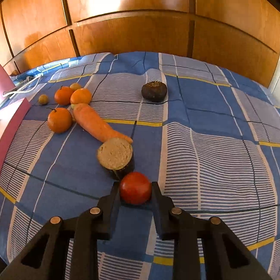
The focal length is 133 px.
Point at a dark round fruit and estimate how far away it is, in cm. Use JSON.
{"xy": [154, 92], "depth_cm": 19.2}
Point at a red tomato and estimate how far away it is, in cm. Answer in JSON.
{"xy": [135, 187], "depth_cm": 10.6}
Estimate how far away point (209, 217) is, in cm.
9.6
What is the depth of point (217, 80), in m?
0.240
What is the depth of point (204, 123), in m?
0.172
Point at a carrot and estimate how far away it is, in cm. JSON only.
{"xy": [97, 125], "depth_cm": 15.7}
